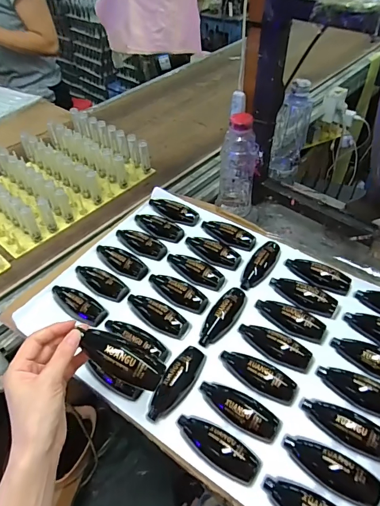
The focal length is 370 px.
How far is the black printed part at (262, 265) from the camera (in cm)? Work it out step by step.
Opposite edges: (276, 242), (244, 290)
Real span ≈ 9.3 cm
Span in the image = √((276 - 244)² + (290 - 242)²) = 58 px
Depth = focal length × real span / span in the image = 370 × 9.3 / 58 = 59.3 cm
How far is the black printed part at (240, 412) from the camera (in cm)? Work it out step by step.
Opposite edges: (200, 386), (278, 432)
Real span ≈ 11.2 cm
Span in the image = √((278 - 200)² + (432 - 386)²) = 91 px
Depth = focal length × real span / span in the image = 370 × 11.2 / 91 = 45.5 cm
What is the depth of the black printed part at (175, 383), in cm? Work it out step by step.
Opposite edges: (196, 347), (152, 421)
Real span ≈ 11.1 cm
Span in the image = √((196 - 152)² + (421 - 347)²) = 86 px
Depth = focal length × real span / span in the image = 370 × 11.1 / 86 = 47.8 cm
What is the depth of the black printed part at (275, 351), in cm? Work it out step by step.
Opposite edges: (238, 328), (310, 364)
Real span ≈ 11.1 cm
Span in the image = √((310 - 238)² + (364 - 328)²) = 80 px
Depth = focal length × real span / span in the image = 370 × 11.1 / 80 = 51.3 cm
